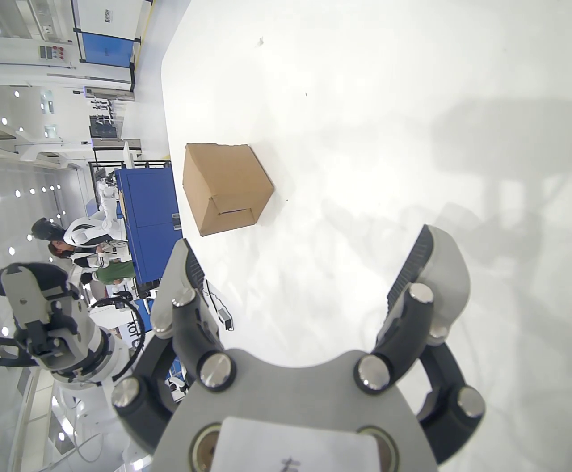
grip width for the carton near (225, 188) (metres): 0.106
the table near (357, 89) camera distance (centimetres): 16.4
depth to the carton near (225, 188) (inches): 9.0
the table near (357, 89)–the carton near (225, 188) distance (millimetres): 153
